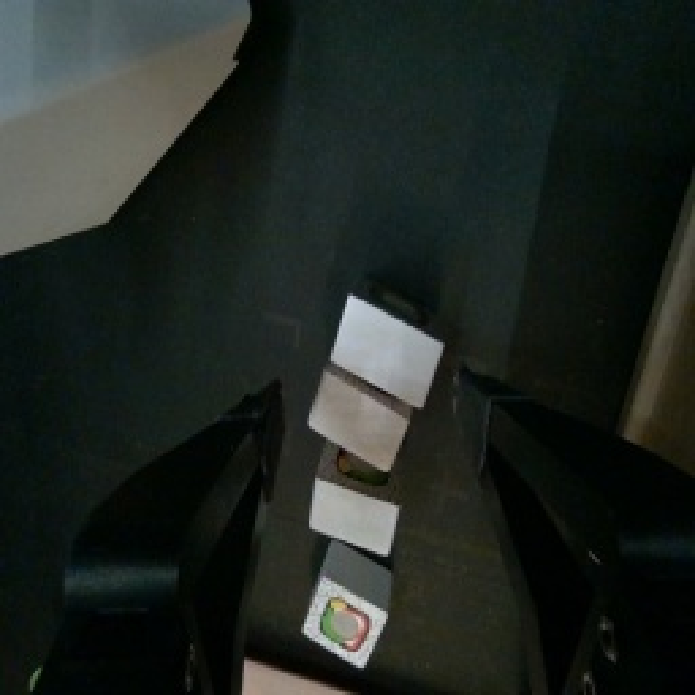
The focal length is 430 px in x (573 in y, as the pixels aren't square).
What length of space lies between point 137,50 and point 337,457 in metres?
0.143

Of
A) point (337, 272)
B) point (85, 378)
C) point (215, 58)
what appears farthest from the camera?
point (85, 378)

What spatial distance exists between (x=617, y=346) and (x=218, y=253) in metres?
0.191

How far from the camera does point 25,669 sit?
35.4cm

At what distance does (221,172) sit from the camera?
8.14 inches

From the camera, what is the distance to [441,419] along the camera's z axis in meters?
0.215

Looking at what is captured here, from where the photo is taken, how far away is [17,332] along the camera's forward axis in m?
0.260

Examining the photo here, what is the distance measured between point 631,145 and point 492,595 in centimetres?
17.9

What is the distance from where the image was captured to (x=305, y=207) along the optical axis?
20.2 cm

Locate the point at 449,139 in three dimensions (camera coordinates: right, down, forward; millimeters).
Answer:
(42, -66, 181)

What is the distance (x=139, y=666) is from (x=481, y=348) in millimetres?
168

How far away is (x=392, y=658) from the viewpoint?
0.262 meters

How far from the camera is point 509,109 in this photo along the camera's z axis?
0.568 ft

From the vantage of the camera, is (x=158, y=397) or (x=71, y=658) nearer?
(x=71, y=658)

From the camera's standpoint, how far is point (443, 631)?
0.248 m

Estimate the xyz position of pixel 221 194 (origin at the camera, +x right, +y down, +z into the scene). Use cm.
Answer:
(-6.3, -5.6, 21.0)

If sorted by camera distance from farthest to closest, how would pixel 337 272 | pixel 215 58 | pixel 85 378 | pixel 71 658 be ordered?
pixel 85 378 → pixel 337 272 → pixel 215 58 → pixel 71 658

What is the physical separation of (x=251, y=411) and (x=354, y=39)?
0.427 ft

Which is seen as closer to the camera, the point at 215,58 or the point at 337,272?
the point at 215,58

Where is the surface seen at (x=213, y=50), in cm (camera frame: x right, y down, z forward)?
(-5.1, -8.3, 15.9)

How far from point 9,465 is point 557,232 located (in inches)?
14.03

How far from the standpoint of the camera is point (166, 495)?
3.25 inches

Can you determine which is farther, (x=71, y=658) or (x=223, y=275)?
(x=223, y=275)
